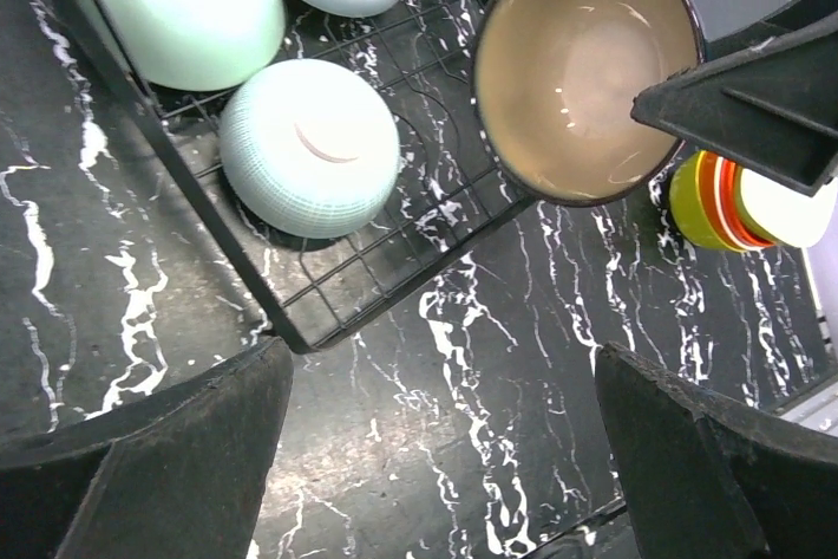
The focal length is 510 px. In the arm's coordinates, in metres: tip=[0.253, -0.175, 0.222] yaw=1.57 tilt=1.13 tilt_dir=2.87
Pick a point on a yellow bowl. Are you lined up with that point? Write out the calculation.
Yellow bowl: at (686, 201)
Spot straight below the gripper: (286, 366)
Offset right in the picture: about 0.356 m
Offset up in the picture: about 0.161 m
Picture right, in the arm's axes = (cos(yaw), sin(yaw)) = (cos(1.57), sin(1.57)) = (0.001, 1.000)
Picture up, in the arm's axes = (-sin(yaw), cos(yaw)) = (-1.000, 0.001)
Move = offset right * picture right + offset up * picture up = 0.356 * (0.001, 1.000) + 0.161 * (-1.000, 0.001) = (-0.161, 0.356) m
Target = tip + move = (0.253, -0.175) + (-0.161, 0.356) = (0.092, 0.181) m
Distance to move = sqrt((-0.161)^2 + 0.356^2) = 0.391 m
Lined up (within 0.02 m)? 0.391 >= 0.02, so no
